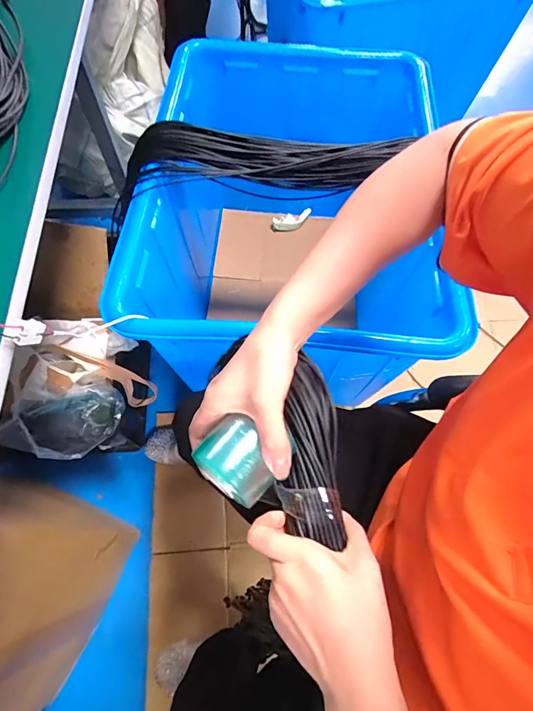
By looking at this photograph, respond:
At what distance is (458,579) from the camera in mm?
237

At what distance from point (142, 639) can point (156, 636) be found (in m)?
0.11

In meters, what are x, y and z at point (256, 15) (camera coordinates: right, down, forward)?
(-0.055, -1.844, 2.027)

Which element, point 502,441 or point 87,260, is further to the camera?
point 87,260

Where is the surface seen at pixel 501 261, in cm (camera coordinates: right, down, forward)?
(17.9, -7.2, 28.4)

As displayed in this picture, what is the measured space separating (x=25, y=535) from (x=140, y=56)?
157.8 centimetres

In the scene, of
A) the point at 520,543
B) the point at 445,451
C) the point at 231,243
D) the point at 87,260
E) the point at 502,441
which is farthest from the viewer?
the point at 231,243

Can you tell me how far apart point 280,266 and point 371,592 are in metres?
1.08

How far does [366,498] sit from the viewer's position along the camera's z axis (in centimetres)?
45.3

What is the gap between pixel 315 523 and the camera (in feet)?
0.93

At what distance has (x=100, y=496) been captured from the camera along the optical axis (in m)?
0.96

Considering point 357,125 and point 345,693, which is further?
point 357,125

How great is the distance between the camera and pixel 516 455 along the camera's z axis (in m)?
0.23

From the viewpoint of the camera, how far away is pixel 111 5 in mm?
1208

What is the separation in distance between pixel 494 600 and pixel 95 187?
1541 millimetres

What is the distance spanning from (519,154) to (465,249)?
6.9 centimetres

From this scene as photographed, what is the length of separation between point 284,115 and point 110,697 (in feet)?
4.97

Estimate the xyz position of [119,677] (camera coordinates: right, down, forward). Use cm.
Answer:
(-33.9, 74.5, 86.4)

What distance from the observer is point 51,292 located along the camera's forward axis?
1.04 meters

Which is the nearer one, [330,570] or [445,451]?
[330,570]

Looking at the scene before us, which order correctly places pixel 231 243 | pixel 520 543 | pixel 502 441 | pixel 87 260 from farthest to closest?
pixel 231 243
pixel 87 260
pixel 502 441
pixel 520 543

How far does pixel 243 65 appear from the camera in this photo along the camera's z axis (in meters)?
0.89

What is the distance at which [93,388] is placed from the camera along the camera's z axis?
2.589 feet
